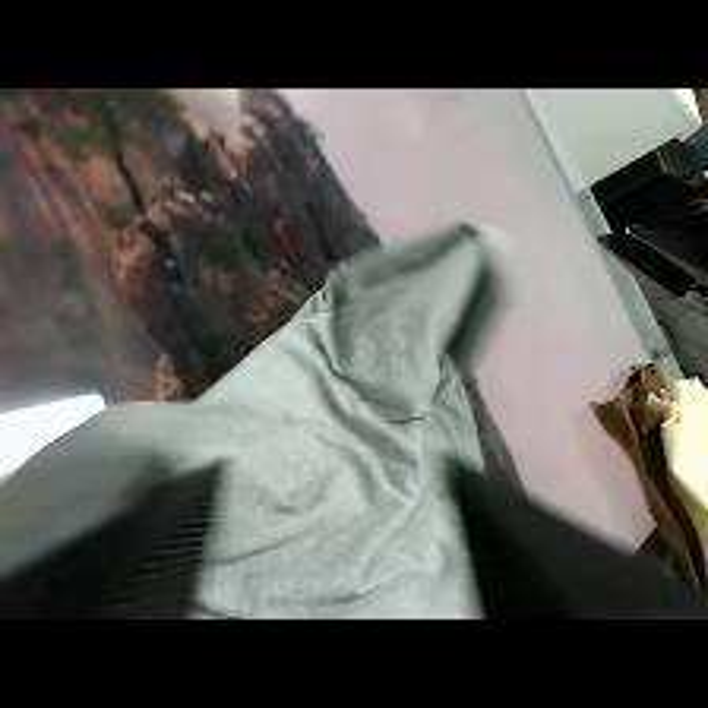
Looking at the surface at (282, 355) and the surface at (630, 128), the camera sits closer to the surface at (282, 355).
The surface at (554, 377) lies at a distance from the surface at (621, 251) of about 368mm.
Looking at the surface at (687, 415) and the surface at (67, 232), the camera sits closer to the surface at (67, 232).
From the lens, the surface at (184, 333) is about 517mm away.
